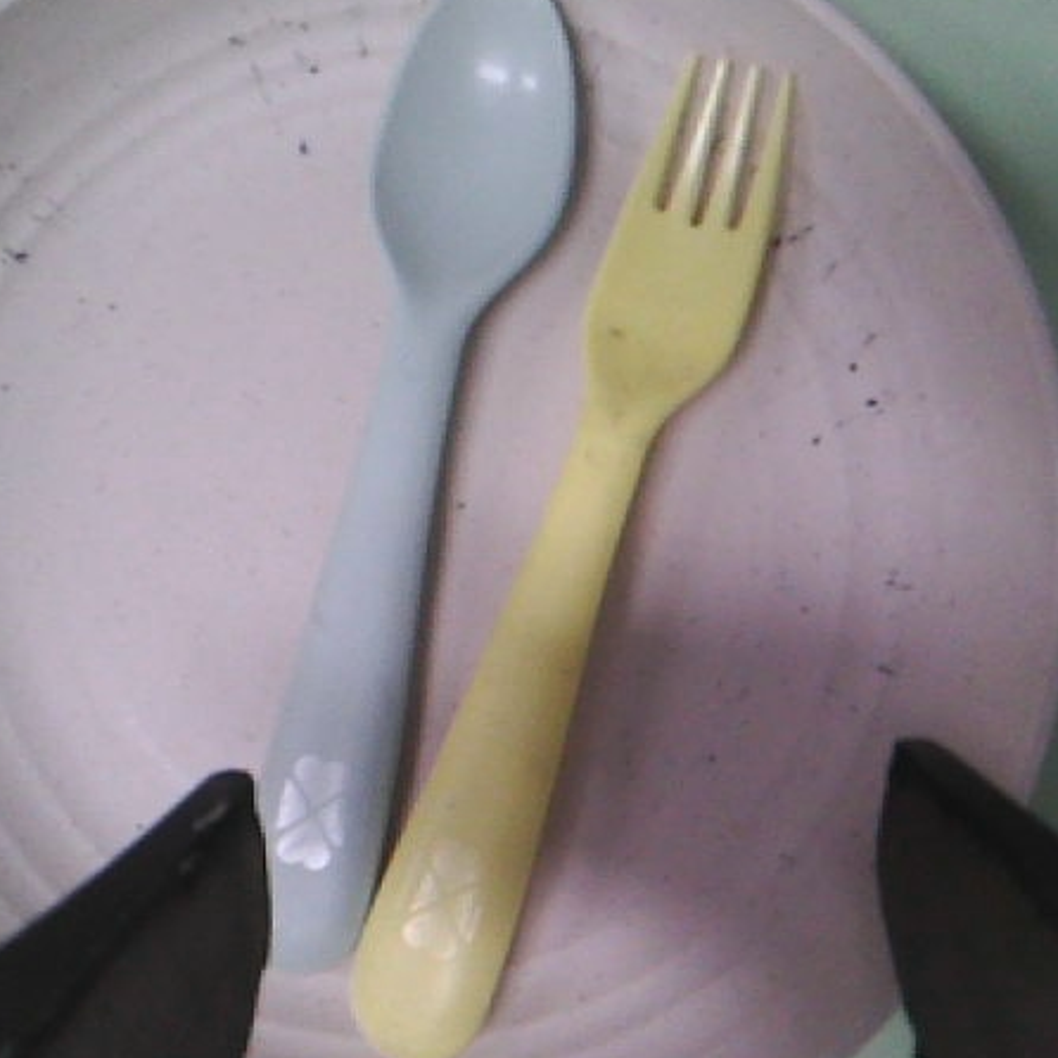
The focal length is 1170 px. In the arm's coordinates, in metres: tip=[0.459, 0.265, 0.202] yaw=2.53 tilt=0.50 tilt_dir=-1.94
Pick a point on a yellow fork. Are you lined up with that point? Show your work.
Yellow fork: pixel (672, 297)
Spot straight below the gripper: (648, 778)
Gap right in the picture ≈ 0.006 m
Gap up in the picture ≈ 0.076 m
Picture right, in the arm's axes = (cos(yaw), sin(yaw)) = (cos(2.53), sin(2.53)) = (-0.819, 0.574)
Picture up, in the arm's axes = (-sin(yaw), cos(yaw)) = (-0.574, -0.819)
Move = gap right · picture right + gap up · picture up = 0.006 · (-0.819, 0.574) + 0.076 · (-0.574, -0.819) = (-0.049, -0.059) m
Goal = tip + move = (0.459, 0.265) + (-0.049, -0.059) = (0.410, 0.206) m
Distance to move = √((-0.049)² + (-0.059)²) = 0.077 m
Lined up (within 0.02 m)? 0.077 ≥ 0.02, so no
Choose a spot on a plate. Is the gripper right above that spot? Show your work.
Plate: pixel (103, 292)
Spot straight below the gripper: (648, 778)
Gap right in the picture ≈ -0.088 m
Gap up in the picture ≈ 0.082 m
Picture right, in the arm's axes = (cos(yaw), sin(yaw)) = (cos(2.53), sin(2.53)) = (-0.819, 0.574)
Picture up, in the arm's axes = (-sin(yaw), cos(yaw)) = (-0.574, -0.819)
Move = gap right · picture right + gap up · picture up = -0.088 · (-0.819, 0.574) + 0.082 · (-0.574, -0.819) = (0.025, -0.118) m
Goal = tip + move = (0.459, 0.265) + (0.025, -0.118) = (0.484, 0.147) m
Distance to move = √(0.025² + (-0.118)²) = 0.121 m
Lined up (within 0.02 m)? 0.121 ≥ 0.02, so no
